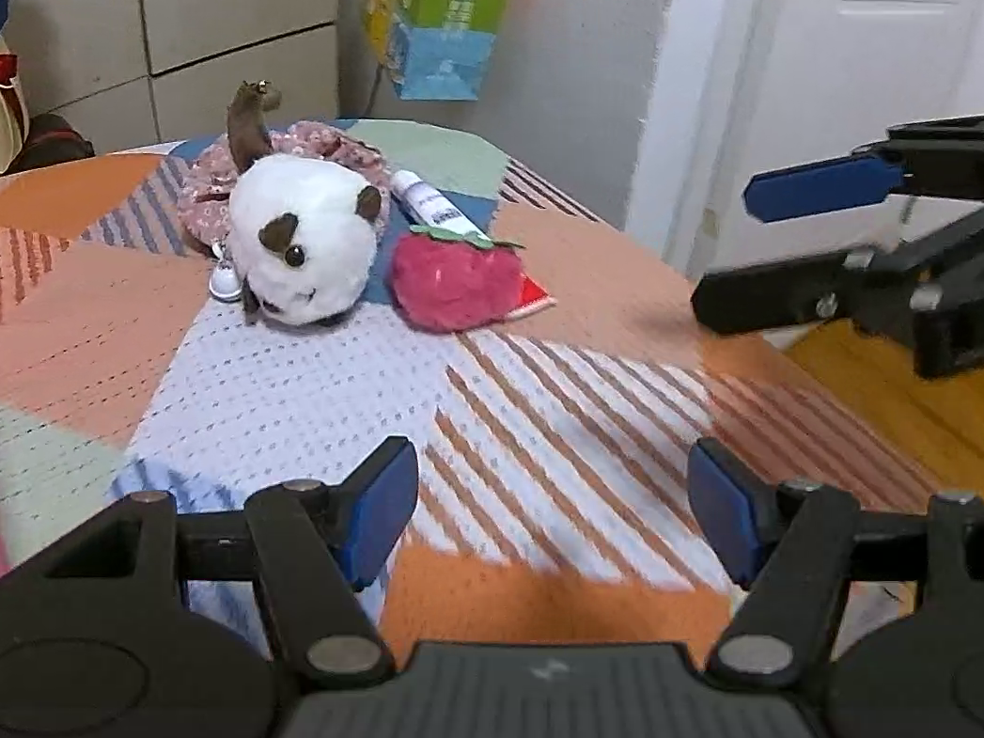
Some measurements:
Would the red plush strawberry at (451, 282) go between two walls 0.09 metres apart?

yep

